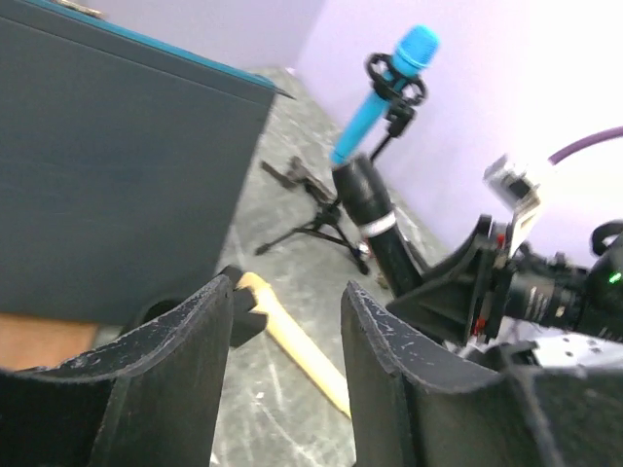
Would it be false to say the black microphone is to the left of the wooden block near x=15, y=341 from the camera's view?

Yes.

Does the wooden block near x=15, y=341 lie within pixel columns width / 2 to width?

No.

